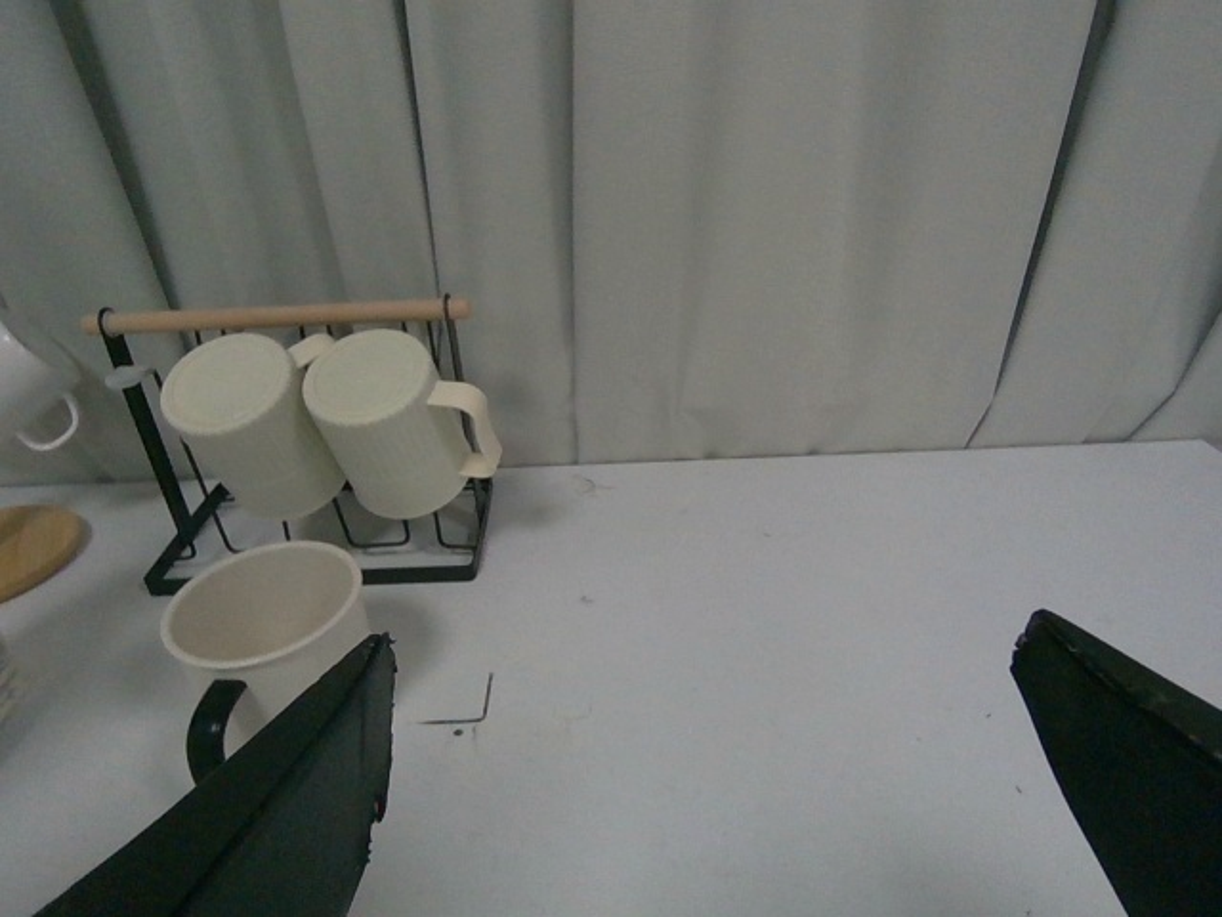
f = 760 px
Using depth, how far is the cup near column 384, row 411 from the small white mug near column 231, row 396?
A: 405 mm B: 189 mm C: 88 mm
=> C
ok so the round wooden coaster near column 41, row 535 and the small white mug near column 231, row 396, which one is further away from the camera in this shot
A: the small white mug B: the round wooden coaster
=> B
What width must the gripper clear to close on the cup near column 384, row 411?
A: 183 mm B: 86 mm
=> B
